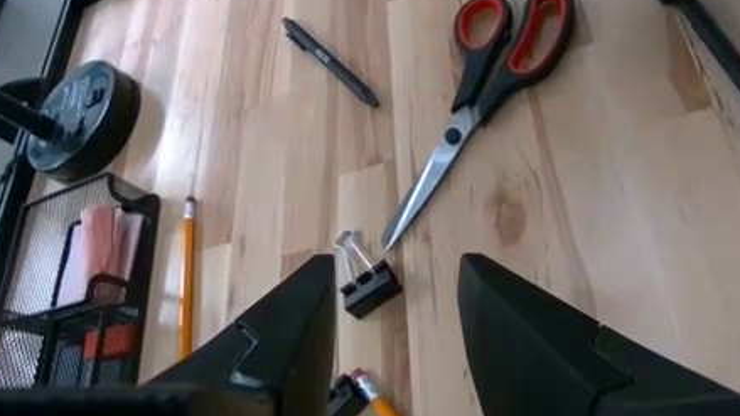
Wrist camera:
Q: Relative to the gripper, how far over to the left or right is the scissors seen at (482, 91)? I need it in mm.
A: 69 right
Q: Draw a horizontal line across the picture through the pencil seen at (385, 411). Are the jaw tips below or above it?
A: above
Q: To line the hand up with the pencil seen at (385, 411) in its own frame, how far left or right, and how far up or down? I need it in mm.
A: 4 right, then 154 down
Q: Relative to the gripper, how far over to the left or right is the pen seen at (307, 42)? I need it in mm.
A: 52 left
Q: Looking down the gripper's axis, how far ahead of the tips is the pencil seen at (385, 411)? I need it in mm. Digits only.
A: 133
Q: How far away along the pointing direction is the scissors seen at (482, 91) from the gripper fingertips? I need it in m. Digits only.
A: 0.252
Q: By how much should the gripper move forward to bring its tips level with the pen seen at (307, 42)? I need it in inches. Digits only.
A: 14.1
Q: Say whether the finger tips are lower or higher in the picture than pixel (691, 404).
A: higher
